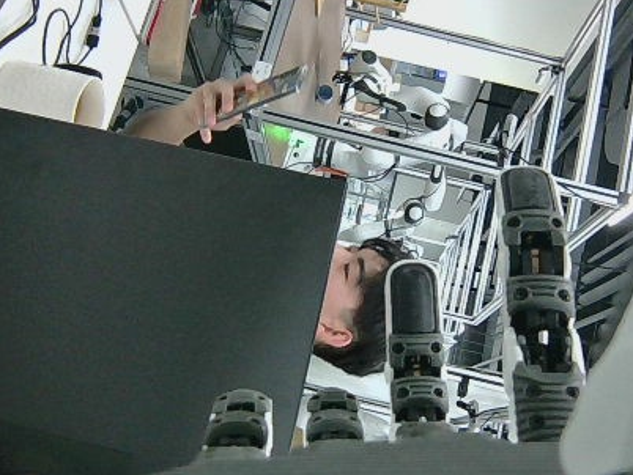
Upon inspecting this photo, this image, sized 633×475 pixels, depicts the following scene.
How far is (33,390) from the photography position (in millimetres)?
503

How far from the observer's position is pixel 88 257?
0.51 metres

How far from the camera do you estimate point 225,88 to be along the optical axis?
111.3 cm

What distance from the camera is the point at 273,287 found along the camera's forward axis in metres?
0.49

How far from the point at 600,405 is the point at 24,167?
498 mm

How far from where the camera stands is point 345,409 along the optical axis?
216 mm

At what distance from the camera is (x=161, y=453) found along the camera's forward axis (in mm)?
491

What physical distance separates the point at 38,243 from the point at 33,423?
0.12 metres

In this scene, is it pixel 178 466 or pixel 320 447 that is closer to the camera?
pixel 320 447

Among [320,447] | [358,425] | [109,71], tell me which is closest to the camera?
[320,447]

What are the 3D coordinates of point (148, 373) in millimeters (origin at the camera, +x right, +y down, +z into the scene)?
(-112, 91, 496)

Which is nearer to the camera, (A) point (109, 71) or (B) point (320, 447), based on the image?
(B) point (320, 447)

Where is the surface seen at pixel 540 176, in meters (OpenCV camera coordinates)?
(0.067, -0.018, 0.214)

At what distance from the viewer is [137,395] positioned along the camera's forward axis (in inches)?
19.50

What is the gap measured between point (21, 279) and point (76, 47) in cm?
55.5

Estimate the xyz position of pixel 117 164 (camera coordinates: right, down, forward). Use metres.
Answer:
(-0.135, -0.050, 0.510)

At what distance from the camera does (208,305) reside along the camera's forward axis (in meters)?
0.50

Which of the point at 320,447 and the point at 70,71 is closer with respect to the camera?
the point at 320,447

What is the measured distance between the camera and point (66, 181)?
512 millimetres

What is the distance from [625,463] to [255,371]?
1.398 ft

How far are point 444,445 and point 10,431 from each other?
1.565ft

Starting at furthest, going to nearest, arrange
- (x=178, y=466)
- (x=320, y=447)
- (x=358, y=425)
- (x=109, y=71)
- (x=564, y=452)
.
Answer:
(x=109, y=71) → (x=178, y=466) → (x=358, y=425) → (x=320, y=447) → (x=564, y=452)

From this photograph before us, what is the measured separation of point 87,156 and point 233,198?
0.347ft
